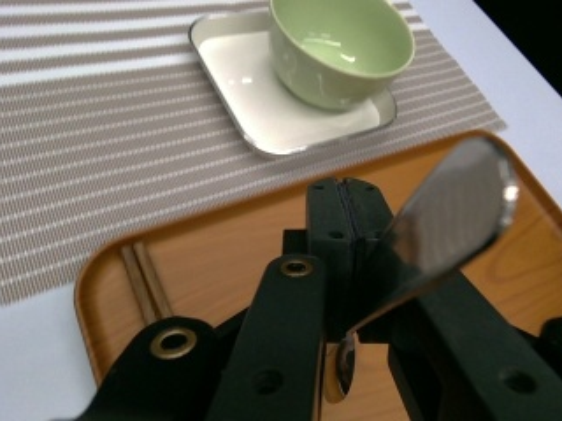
From where the picture was taken, the spot at pixel (339, 46) is about 351 mm away.
The photo places the spot at pixel (4, 356) at a depth of 200 mm.
The camera is separated from the spot at pixel (394, 156) by 309 mm.
From where the picture was taken, the spot at pixel (34, 79) is about 282 mm away.
